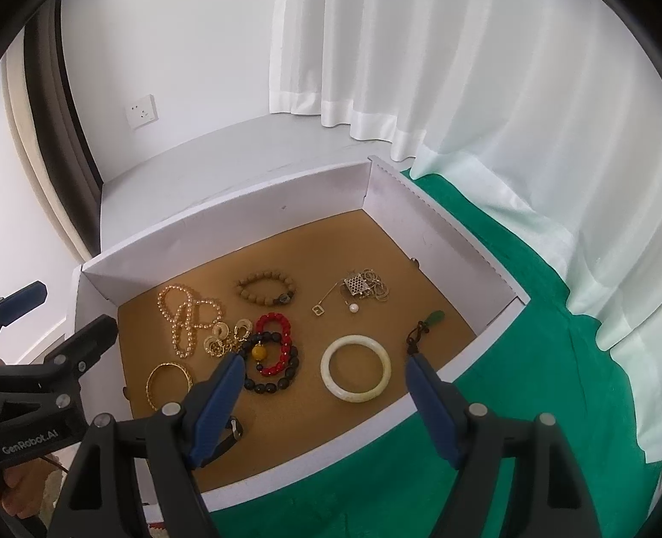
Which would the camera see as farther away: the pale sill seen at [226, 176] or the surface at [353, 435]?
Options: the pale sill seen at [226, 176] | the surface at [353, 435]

the pale sill seen at [226, 176]

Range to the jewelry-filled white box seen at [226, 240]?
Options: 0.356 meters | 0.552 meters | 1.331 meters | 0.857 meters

0.356 meters

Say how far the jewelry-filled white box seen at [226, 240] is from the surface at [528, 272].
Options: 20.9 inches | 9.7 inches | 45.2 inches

20.9 inches

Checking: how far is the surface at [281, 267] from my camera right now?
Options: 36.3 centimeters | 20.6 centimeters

36.3 centimeters

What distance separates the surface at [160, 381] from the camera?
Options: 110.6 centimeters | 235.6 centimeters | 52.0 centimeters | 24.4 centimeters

24.4 centimeters

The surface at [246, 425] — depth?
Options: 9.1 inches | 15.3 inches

9.1 inches

